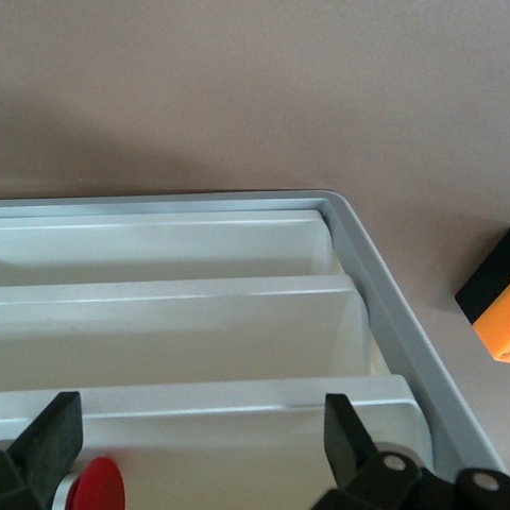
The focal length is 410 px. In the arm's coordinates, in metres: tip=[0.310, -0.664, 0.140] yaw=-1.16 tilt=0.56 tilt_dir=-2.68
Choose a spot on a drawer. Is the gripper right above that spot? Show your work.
Drawer: pixel (237, 396)
Where the gripper would land: (203, 415)
Gap right in the image ≈ 0.015 m
Gap up in the image ≈ 0.013 m
Image right, in the arm's axes = (cos(yaw), sin(yaw)) = (cos(-1.16), sin(-1.16)) = (0.399, -0.917)
Image up, in the arm's axes = (-sin(yaw), cos(yaw)) = (0.917, 0.399)
Move = gap right × image right + gap up × image up = 0.015 × (0.399, -0.917) + 0.013 × (0.917, 0.399) = (0.018, -0.009) m
Target = tip + move = (0.310, -0.664) + (0.018, -0.009) = (0.328, -0.673) m
Length of the move = √(0.018² + (-0.009)²) = 0.02012 m
Lined up (within 0.02 m)? 0.02012 ≥ 0.02, so no
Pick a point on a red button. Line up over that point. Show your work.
Red button: pixel (96, 488)
Where the gripper would land: (203, 415)
Gap right in the image ≈ -0.044 m
Gap up in the image ≈ -0.020 m
Image right, in the arm's axes = (cos(yaw), sin(yaw)) = (cos(-1.16), sin(-1.16)) = (0.399, -0.917)
Image up, in the arm's axes = (-sin(yaw), cos(yaw)) = (0.917, 0.399)
Move = gap right × image right + gap up × image up = -0.044 × (0.399, -0.917) + (-0.020) × (0.917, 0.399) = (-0.036, 0.032) m
Target = tip + move = (0.310, -0.664) + (-0.036, 0.032) = (0.274, -0.632) m
Length of the move = √((-0.036)² + 0.032²) = 0.048 m
Lined up to begin with (within 0.02 m)? 0.048 ≥ 0.02, so no
